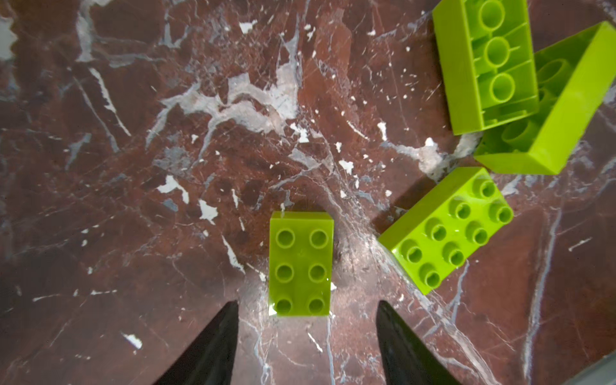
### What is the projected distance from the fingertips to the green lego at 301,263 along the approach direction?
Roughly 20 mm

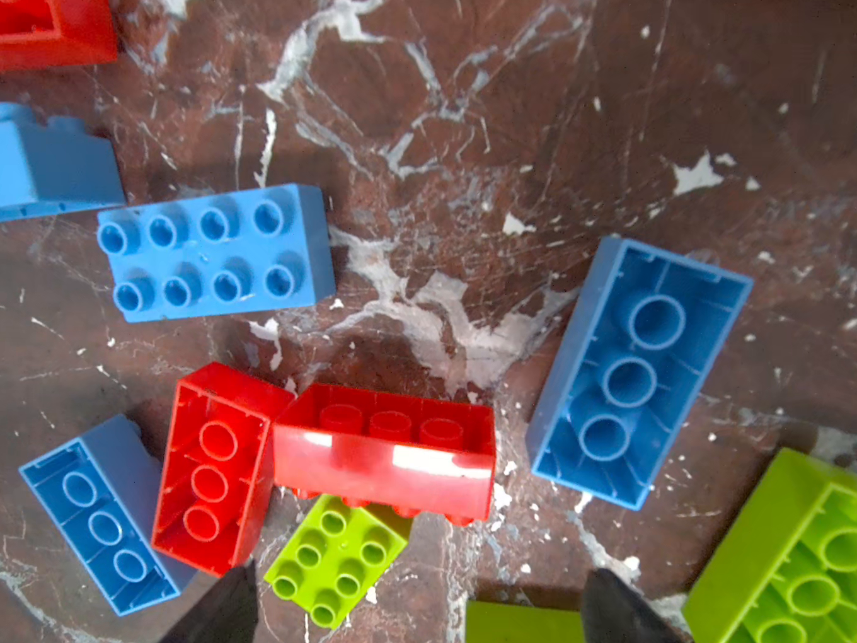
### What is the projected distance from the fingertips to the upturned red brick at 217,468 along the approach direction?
Roughly 48 mm

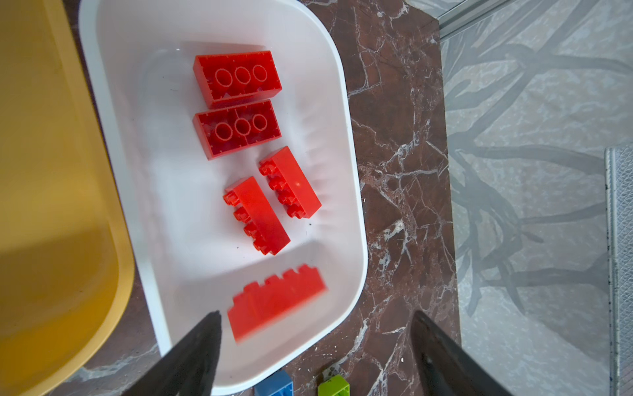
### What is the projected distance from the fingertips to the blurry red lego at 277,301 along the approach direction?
Roughly 70 mm

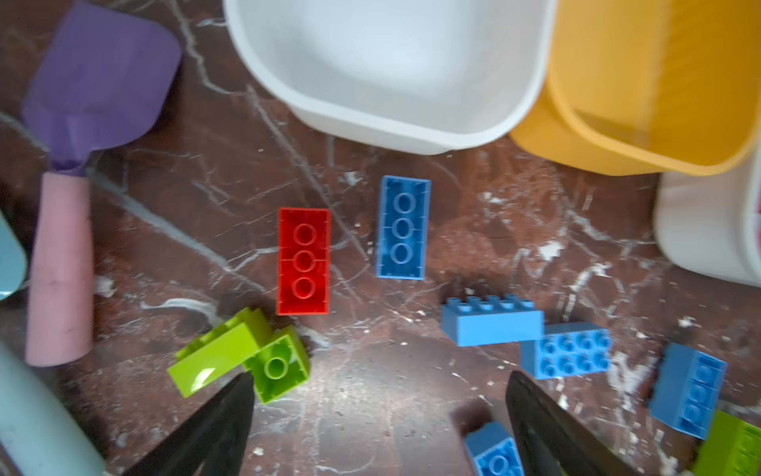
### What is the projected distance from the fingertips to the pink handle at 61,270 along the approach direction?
Roughly 64 mm

